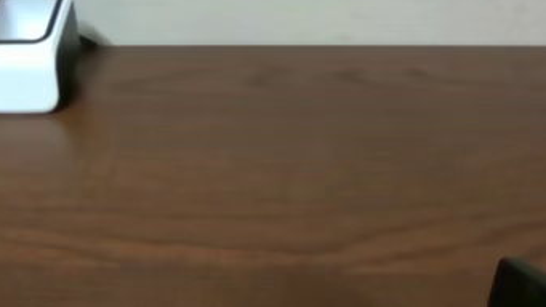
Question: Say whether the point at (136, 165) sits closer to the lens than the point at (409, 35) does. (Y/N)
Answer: Y

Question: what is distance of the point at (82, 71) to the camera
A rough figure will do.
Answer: ~21 inches

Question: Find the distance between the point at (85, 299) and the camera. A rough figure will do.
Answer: ~12 inches

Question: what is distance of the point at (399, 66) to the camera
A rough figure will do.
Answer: ~22 inches

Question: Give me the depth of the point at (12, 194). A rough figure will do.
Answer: ~14 inches

